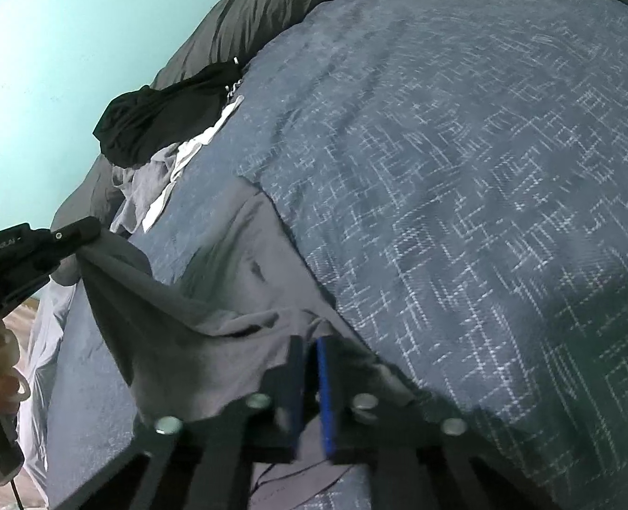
(1) I'm checking: point (533, 301) further than 12 cm from the camera? True or false?
Solution: False.
(2) I'm checking: point (294, 475) further than 20 cm from the camera? True or false?
Solution: False.
(3) I'm checking: point (238, 61) further than 100 cm from the camera? True or false?
Solution: False.
(4) I'm checking: point (389, 352) further than 5 cm from the camera? True or false?
Solution: True.
